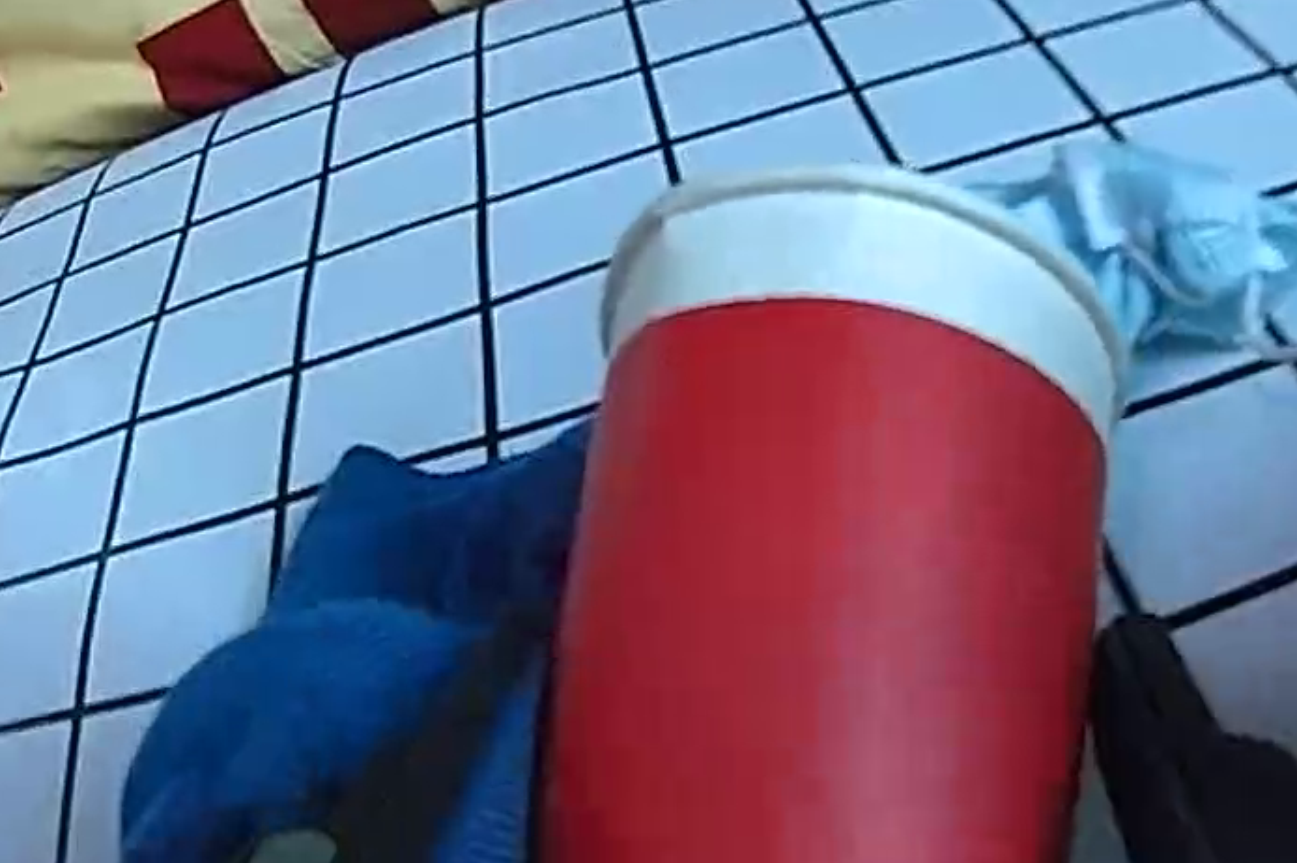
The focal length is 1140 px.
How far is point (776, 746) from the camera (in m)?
0.087
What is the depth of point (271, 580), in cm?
18.7
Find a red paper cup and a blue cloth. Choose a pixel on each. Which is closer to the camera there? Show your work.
Red paper cup: at (830, 587), depth: about 9.4 cm
Blue cloth: at (404, 561), depth: about 17.1 cm
Compare the depths: 9.4 < 17.1
Closer to the camera: red paper cup
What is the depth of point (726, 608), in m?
0.094
